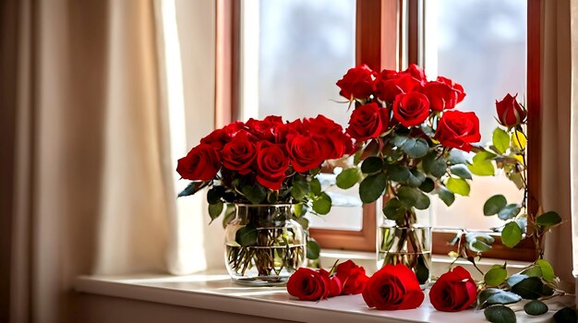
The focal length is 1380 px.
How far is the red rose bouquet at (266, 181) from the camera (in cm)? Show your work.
Endpoints: (186, 154), (352, 153)
True span: about 28.2 cm
Span in the image = sqrt((352 - 186)^2 + (154 - 153)^2) = 166 px
Distance = focal length * true span / span in the image = 1380 * 28.2 / 166 = 234.4 cm
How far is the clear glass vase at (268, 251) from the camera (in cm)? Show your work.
Endpoints: (224, 245), (306, 246)
True span: about 14.1 cm
Span in the image = sqrt((306 - 224)^2 + (246 - 245)^2) = 82 px
Distance = focal length * true span / span in the image = 1380 * 14.1 / 82 = 237.3 cm
